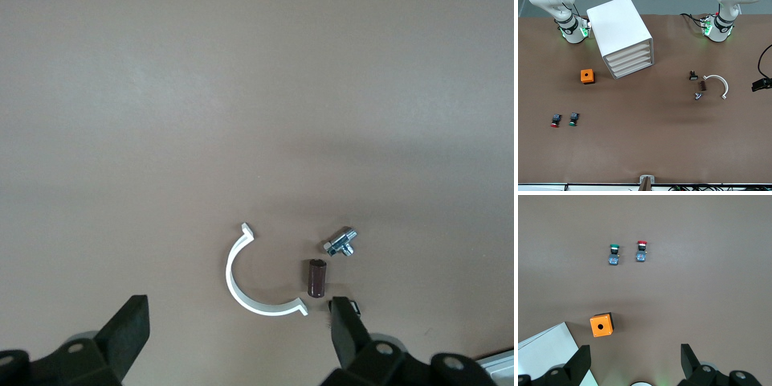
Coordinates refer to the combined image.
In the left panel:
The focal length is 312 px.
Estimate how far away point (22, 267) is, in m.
0.556
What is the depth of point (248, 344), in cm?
59.7
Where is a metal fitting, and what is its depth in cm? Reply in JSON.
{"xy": [342, 243], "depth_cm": 52.7}
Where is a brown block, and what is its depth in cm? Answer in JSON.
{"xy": [317, 278], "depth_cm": 53.8}
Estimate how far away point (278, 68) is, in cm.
47.5
